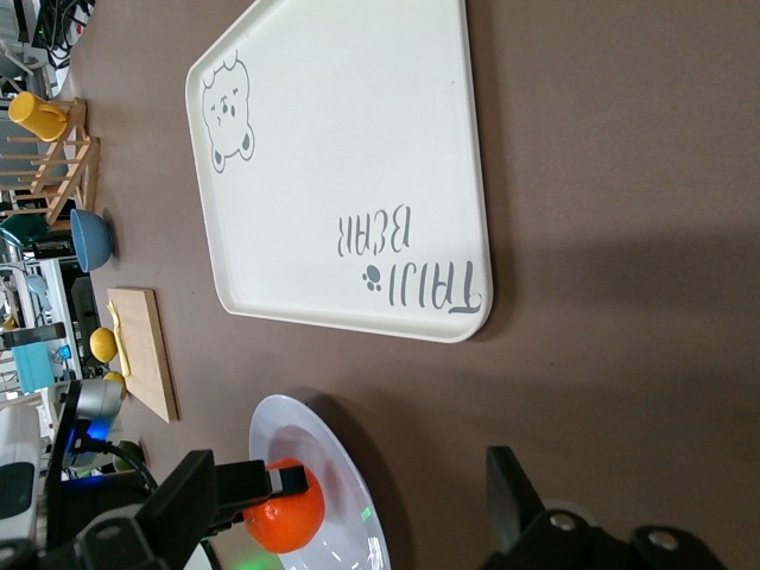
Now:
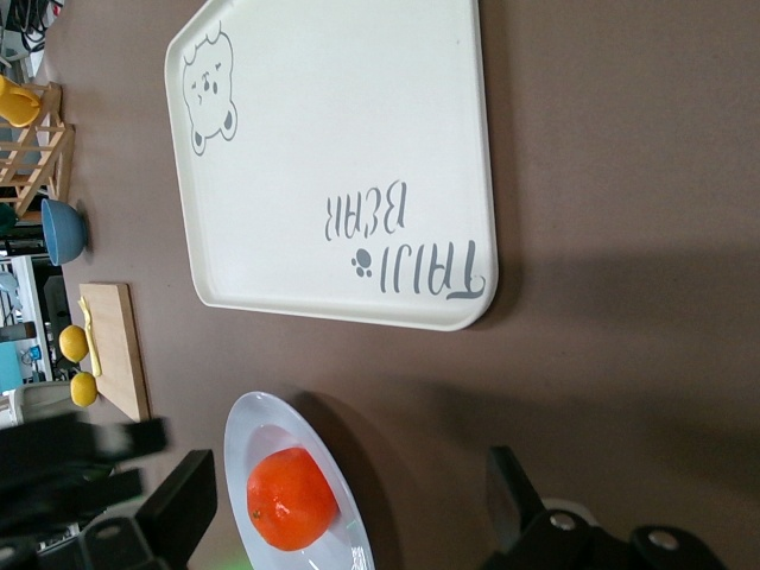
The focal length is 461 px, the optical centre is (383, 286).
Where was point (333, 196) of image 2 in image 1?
[344, 216]
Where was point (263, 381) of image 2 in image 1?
[283, 385]
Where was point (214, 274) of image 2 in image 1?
[235, 284]
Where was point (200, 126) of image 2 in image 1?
[219, 145]
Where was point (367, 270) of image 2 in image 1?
[377, 284]
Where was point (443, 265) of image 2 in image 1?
[445, 282]
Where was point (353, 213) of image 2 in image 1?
[363, 232]
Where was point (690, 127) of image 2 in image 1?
[656, 168]
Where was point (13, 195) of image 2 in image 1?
[44, 206]
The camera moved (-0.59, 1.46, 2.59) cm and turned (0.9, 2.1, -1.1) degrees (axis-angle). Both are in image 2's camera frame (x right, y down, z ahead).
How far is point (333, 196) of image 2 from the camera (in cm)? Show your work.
Match in image 1: (344, 216)
Lens distortion: small
Without the rotation = (344, 216) rotated by (-0.9, -2.1, 1.1) degrees = (328, 222)
Disparity in y = 222 - 196 = 26 px
Pixels from centre = 222 - 286 = -64 px
Depth = (focal length * move down - pixels from centre * move ahead) / disparity = (461 * 1.46 - (-64) * 2.59) / 26 = (673.06 - (-165.76)) / 26 = 838.82 / 26 = 32.3 cm
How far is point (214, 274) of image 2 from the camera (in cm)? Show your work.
Match in image 1: (235, 284)
Lens distortion: small
Without the rotation = (235, 284) rotated by (-0.9, -2.1, 1.1) degrees = (216, 288)
Disparity in y = 288 - 274 = 14 px
Pixels from centre = 288 - 286 = 2 px
Depth = (focal length * move down - pixels from centre * move ahead) / disparity = (461 * 1.46 - 2 * 2.59) / 14 = (673.06 - 5.18) / 14 = 667.88 / 14 = 47.7 cm
